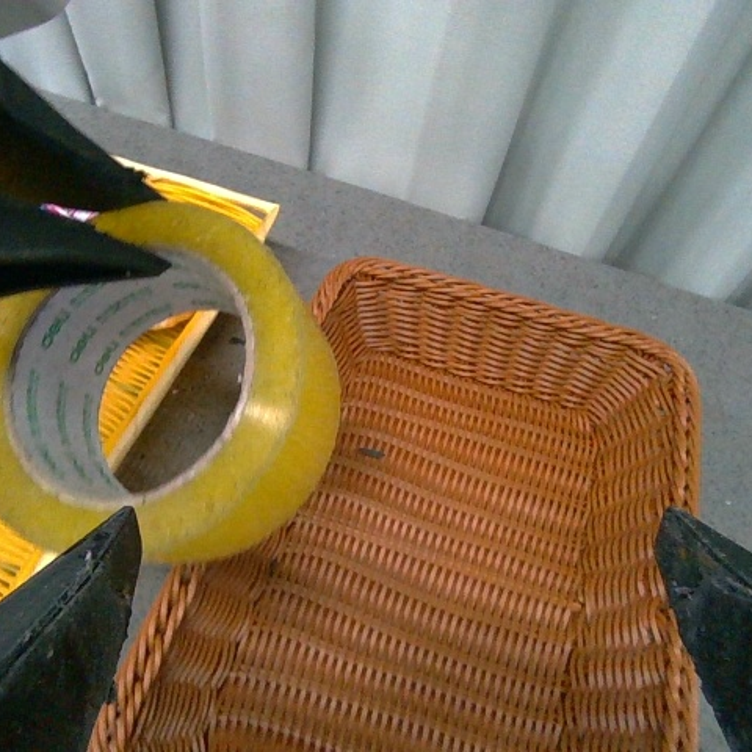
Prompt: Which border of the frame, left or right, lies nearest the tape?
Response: left

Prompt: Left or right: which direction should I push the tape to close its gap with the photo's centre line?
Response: right

